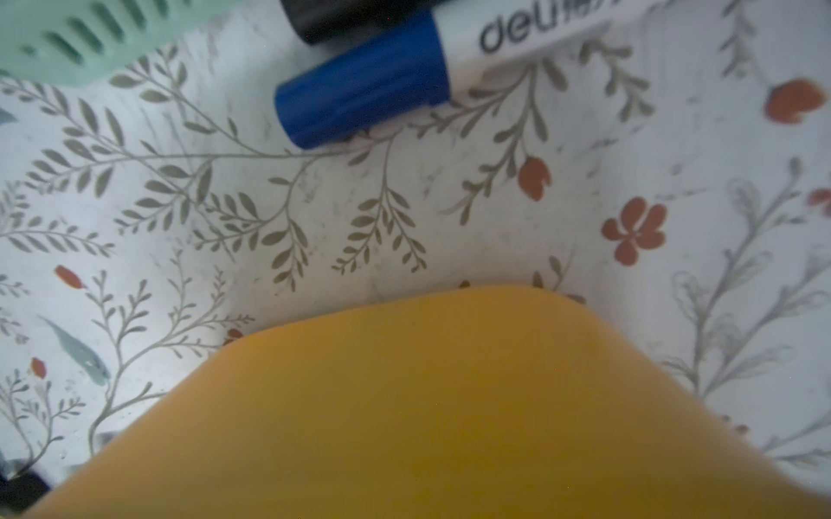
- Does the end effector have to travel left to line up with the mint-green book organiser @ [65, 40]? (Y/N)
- Y
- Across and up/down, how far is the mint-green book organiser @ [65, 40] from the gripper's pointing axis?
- left: 7.5 centimeters, then up: 9.9 centimeters
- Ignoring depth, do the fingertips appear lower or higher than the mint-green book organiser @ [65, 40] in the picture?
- lower
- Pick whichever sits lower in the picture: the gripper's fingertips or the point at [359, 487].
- the point at [359, 487]
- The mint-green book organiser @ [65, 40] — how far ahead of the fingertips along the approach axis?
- 1.3 centimeters
